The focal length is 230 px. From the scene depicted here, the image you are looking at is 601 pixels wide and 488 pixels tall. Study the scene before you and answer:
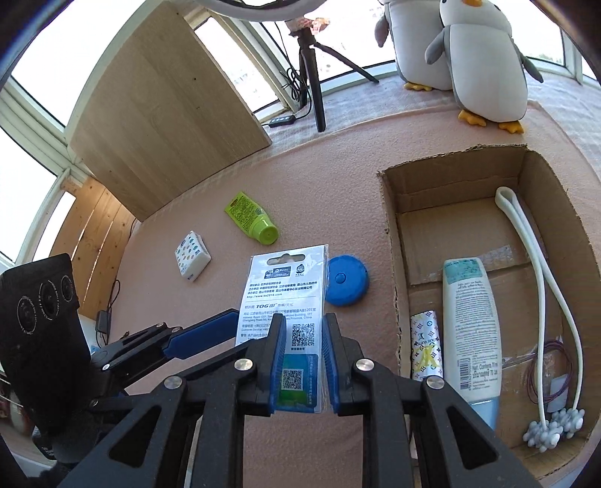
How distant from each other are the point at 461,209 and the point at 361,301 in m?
0.137

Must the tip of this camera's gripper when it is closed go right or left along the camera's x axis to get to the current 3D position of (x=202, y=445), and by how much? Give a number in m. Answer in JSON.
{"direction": "left", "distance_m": 0.027}

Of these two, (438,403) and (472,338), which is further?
(472,338)

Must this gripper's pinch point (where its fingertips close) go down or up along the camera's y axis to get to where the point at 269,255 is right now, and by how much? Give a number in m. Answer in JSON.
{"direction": "up", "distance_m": 0.040}

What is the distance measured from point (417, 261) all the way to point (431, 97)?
311 millimetres

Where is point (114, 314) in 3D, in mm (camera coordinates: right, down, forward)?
(-539, 156, 494)

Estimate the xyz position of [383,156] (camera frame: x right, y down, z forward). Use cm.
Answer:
(10.6, -13.5, 26.7)

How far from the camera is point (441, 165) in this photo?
16.2 cm

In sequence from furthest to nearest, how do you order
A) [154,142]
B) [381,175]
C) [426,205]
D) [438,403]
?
[154,142] → [426,205] → [381,175] → [438,403]

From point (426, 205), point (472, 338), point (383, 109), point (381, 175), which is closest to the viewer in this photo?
point (472, 338)

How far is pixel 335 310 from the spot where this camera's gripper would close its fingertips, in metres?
0.093

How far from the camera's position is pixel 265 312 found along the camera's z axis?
132mm

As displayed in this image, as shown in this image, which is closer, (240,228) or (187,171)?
(240,228)

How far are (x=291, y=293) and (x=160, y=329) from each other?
10.0cm

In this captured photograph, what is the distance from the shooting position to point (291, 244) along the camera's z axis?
278 millimetres

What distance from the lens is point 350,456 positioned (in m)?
0.146

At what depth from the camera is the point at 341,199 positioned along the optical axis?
0.885ft

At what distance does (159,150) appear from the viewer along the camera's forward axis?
42.5cm

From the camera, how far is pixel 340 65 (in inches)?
14.69

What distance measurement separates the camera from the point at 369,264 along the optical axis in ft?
0.720

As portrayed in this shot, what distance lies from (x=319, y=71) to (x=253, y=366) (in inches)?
22.41

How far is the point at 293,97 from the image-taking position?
400mm

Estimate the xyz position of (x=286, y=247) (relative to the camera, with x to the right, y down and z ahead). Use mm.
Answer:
(-19, -16, 279)

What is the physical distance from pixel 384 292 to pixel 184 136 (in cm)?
48.3

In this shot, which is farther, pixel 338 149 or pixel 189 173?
pixel 189 173

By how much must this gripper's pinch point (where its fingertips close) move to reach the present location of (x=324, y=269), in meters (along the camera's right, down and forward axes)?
(0.013, -0.031, 0.011)

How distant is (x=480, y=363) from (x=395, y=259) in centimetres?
9.8
